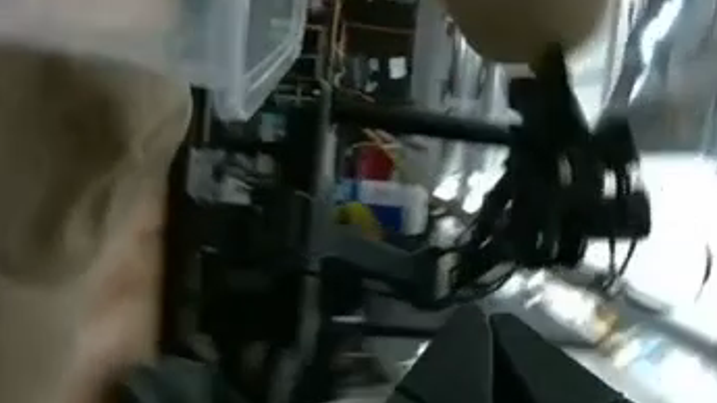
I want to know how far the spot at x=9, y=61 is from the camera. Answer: Approximately 11.0in.
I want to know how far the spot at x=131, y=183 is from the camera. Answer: Approximately 13.0in.
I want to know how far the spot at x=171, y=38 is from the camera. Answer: Approximately 8.7in.
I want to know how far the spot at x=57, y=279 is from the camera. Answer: Approximately 12.6in.
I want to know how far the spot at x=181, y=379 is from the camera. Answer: Approximately 25.8in.
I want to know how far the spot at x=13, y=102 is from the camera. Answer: Approximately 11.2in.
